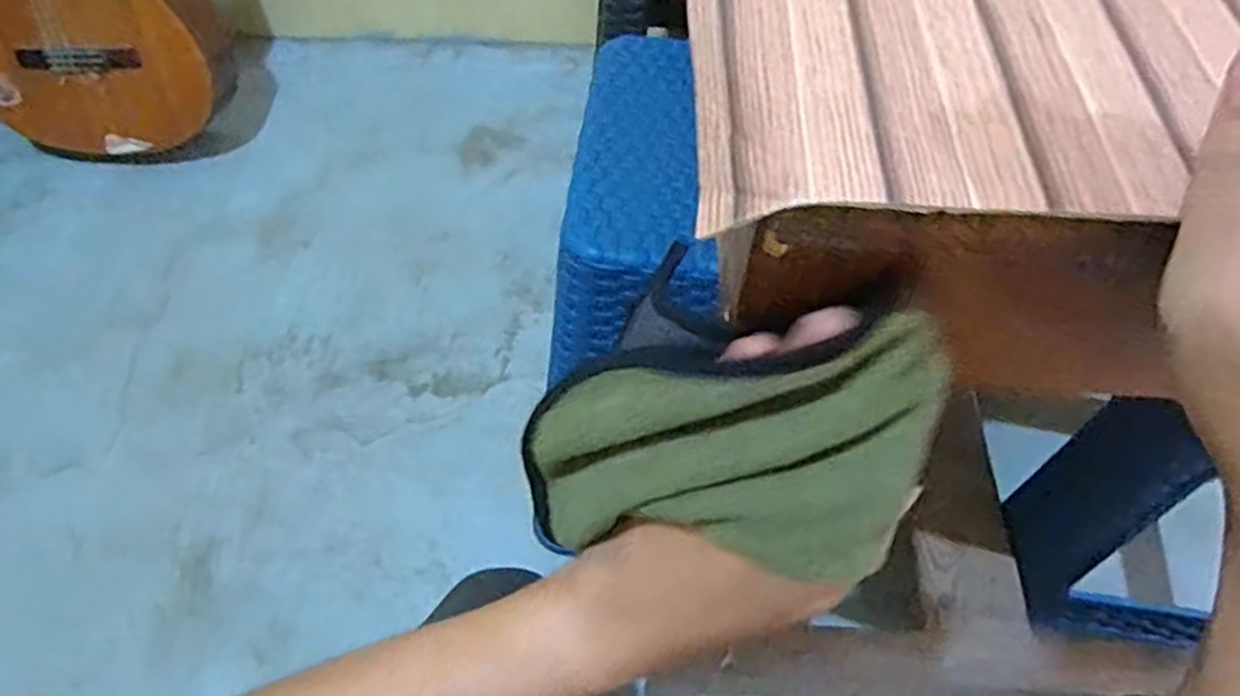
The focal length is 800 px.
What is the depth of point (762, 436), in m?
0.272
